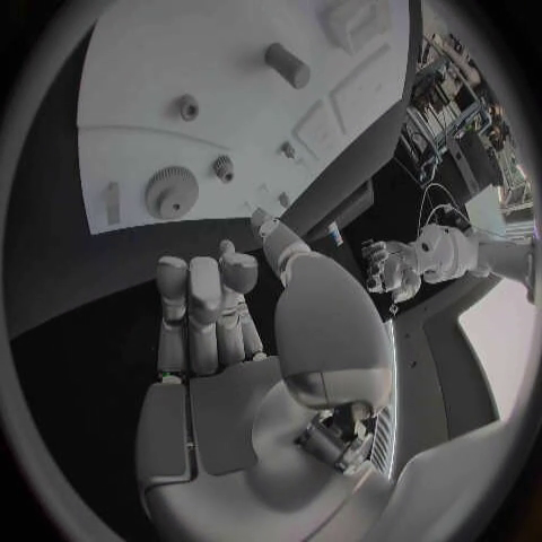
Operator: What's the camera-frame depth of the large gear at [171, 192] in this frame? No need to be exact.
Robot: 0.13 metres
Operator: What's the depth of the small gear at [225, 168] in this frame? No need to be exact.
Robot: 0.15 metres
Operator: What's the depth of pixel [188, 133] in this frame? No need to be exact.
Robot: 0.10 metres
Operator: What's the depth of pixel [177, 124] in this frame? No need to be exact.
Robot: 0.08 metres
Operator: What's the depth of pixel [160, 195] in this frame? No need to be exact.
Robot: 0.13 metres
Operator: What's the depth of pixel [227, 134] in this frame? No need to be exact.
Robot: 0.12 metres
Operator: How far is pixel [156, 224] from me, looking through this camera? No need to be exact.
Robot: 0.17 metres
